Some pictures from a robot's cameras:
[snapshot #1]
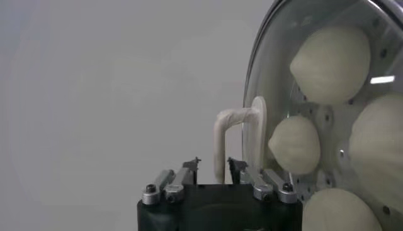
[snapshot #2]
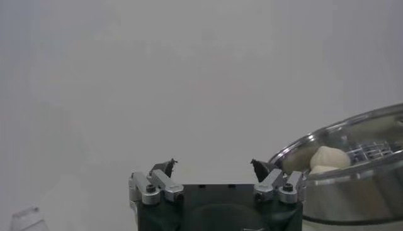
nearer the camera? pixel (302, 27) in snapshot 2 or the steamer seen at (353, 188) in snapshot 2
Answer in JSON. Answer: {"estimate": "steamer seen at (353, 188) in snapshot 2"}
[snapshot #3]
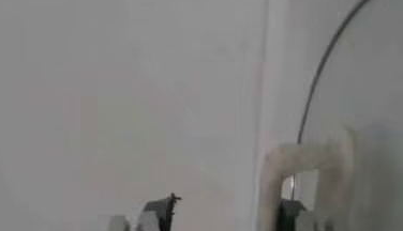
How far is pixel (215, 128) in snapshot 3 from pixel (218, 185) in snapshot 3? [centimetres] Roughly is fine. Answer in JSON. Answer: {"estimate_cm": 9}
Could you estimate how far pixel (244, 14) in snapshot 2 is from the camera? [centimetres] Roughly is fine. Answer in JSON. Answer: {"estimate_cm": 68}
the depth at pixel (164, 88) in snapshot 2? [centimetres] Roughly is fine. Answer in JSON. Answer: {"estimate_cm": 66}
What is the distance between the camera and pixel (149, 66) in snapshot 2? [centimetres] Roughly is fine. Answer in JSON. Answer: {"estimate_cm": 66}
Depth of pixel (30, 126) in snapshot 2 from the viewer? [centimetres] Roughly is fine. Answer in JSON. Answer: {"estimate_cm": 63}
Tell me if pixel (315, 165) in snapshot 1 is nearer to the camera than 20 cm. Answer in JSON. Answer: {"estimate": false}
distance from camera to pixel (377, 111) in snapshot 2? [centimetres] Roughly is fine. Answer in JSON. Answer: {"estimate_cm": 43}
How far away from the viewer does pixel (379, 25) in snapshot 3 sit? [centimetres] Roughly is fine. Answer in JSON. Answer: {"estimate_cm": 22}
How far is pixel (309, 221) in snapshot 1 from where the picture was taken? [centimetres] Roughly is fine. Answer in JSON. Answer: {"estimate_cm": 20}
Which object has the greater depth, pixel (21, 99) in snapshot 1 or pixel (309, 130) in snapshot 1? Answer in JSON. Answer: {"estimate": "pixel (21, 99) in snapshot 1"}
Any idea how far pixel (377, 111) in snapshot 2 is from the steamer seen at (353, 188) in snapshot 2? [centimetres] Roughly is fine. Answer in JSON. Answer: {"estimate_cm": 26}
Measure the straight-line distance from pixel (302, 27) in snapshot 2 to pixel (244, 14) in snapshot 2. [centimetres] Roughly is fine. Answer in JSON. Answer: {"estimate_cm": 20}
